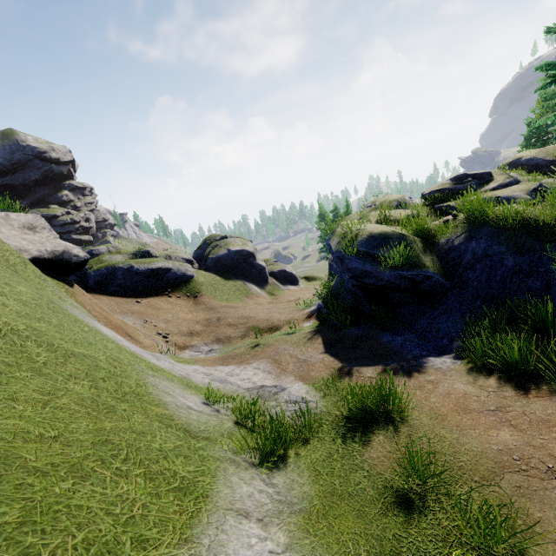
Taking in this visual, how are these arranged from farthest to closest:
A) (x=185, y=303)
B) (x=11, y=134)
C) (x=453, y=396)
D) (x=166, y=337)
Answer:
(x=11, y=134) → (x=185, y=303) → (x=166, y=337) → (x=453, y=396)

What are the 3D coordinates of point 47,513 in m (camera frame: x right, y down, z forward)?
(-1.65, 1.69, 1.99)

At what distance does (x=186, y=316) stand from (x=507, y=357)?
49.7 ft

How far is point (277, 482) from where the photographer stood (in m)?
4.18

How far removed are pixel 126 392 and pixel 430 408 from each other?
5.35 m

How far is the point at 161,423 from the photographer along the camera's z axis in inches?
158

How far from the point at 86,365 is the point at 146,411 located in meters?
1.18

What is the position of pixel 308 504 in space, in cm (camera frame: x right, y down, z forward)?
(43, 316, 388)

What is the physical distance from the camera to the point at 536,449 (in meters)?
4.04

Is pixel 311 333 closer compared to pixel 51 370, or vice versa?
pixel 51 370

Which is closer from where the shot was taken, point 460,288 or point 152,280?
point 460,288

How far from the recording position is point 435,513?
3.66 metres

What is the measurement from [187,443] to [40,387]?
1950 mm

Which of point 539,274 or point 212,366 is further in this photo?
point 212,366

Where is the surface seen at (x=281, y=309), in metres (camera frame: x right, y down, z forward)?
(0.24, 1.93, 16.89)

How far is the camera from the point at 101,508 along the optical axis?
2.25 metres

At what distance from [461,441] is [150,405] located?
5.00 metres

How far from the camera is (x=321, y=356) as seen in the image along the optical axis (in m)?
8.28

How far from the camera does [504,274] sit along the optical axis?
6902 mm

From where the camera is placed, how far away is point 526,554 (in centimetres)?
306

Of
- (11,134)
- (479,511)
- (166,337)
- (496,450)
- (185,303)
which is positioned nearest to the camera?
(479,511)

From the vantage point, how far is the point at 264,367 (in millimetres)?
8594

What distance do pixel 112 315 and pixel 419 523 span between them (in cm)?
1218
